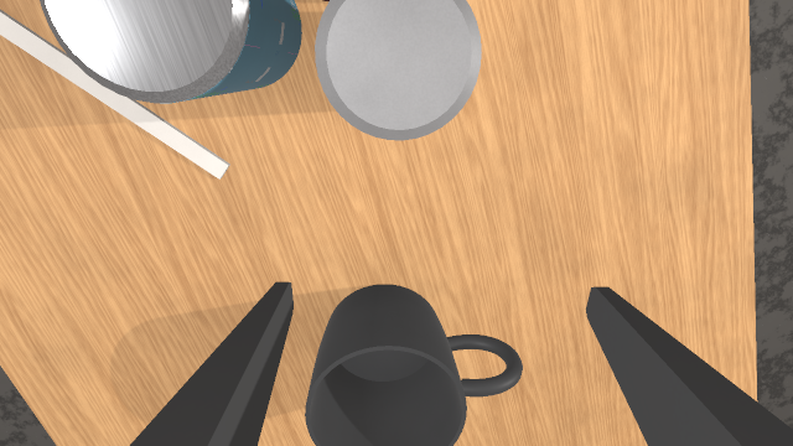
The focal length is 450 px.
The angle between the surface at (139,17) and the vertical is 90°.
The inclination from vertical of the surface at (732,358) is 90°.
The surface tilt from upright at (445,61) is 90°.
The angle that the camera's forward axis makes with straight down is 19°.
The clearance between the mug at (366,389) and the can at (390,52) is 4.5 inches.
